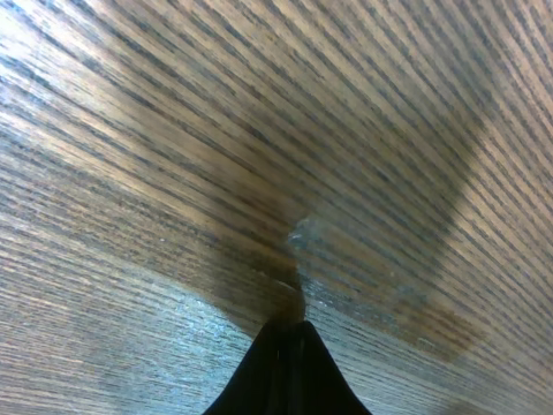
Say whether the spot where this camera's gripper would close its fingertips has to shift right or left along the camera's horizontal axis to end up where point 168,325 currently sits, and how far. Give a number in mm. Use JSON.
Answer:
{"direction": "left", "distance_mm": 27}

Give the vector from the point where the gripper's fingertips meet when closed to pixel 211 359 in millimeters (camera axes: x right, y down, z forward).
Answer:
(-19, 4, 0)

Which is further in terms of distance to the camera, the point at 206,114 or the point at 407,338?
the point at 407,338

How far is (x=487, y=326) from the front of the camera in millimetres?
119

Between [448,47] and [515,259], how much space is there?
0.068 meters

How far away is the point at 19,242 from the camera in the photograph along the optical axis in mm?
66

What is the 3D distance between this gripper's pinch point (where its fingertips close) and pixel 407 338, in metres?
0.041

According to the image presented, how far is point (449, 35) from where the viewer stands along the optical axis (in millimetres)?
63

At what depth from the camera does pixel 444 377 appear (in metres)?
0.131

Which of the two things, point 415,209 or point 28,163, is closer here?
point 28,163

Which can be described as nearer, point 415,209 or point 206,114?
point 206,114

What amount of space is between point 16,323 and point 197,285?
1.41 inches

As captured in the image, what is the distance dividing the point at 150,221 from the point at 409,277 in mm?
65

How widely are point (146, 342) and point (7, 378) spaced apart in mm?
30

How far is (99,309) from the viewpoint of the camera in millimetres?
78

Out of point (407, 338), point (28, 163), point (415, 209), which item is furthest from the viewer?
point (407, 338)

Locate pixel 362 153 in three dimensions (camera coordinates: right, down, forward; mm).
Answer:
(17, -10, 72)

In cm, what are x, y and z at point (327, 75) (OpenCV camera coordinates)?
(0.9, -2.2, 6.2)

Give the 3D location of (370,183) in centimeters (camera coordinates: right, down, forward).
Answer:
(1.9, -0.5, 7.6)

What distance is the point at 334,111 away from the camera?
6.6 cm

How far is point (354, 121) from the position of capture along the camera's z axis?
0.223 feet

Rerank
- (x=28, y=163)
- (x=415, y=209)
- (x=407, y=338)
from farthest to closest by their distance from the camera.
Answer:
1. (x=407, y=338)
2. (x=415, y=209)
3. (x=28, y=163)

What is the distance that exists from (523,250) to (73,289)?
11.2 cm

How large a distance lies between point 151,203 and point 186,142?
0.53 inches

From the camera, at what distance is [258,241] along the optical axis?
0.078 m

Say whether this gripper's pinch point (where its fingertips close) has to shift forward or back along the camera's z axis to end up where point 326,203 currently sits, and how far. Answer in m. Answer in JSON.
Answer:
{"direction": "back", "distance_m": 0.018}

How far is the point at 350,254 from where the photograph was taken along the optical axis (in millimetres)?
86
